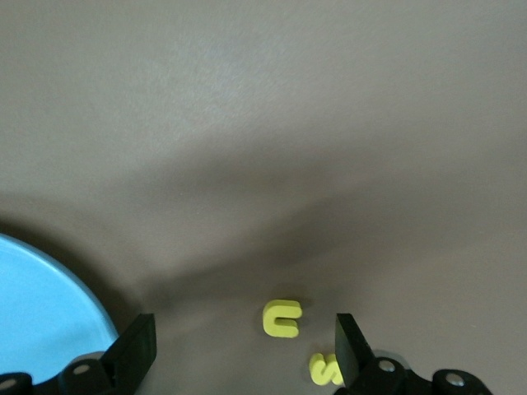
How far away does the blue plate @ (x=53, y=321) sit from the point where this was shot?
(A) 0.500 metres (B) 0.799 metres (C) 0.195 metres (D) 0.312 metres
(C) 0.195 metres
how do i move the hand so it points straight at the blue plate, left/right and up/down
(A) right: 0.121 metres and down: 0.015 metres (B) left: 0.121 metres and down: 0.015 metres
(B) left: 0.121 metres and down: 0.015 metres
